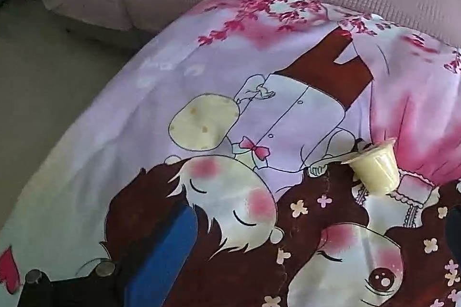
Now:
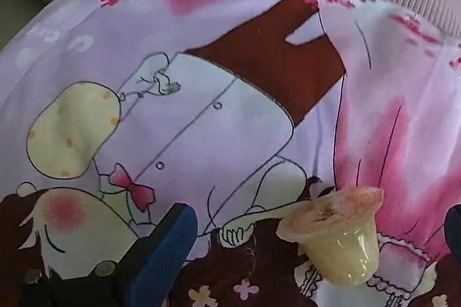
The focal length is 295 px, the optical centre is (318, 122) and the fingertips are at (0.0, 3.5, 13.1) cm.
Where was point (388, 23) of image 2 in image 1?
[400, 43]
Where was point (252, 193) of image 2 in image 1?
[325, 148]
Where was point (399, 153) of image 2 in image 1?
[410, 123]
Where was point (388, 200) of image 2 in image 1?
[404, 150]
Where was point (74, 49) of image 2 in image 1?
[190, 74]
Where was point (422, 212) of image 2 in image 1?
[427, 158]
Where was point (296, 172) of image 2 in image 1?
[349, 136]
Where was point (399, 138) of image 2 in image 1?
[409, 115]
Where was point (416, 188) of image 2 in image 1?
[422, 144]
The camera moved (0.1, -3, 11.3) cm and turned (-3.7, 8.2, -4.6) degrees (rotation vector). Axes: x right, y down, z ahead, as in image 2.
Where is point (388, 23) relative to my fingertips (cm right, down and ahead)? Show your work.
Same point in image 1: (400, 43)
Lens distortion: too large to triangulate
Depth by eye ≈ 23.5 cm
Right of the camera ≈ 5.9 cm
Down from the camera ≈ -8.4 cm
From the fingertips = (right, down, depth) - fingertips = (5.9, -8.4, 23.5) - (0.0, 3.5, 13.1) = (5.9, -11.9, 10.4) cm
Between the fingers? no
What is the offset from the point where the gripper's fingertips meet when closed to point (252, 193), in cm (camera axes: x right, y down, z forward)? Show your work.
Same point in image 1: (325, 148)
Lens distortion: too large to triangulate
Depth by eye ≈ 13.6 cm
Right of the camera ≈ -3.2 cm
Down from the camera ≈ 3.4 cm
From the fingertips = (right, down, depth) - fingertips = (-3.2, 3.4, 13.6) - (0.0, 3.5, 13.1) = (-3.2, -0.1, 0.5) cm
Between the fingers? maybe
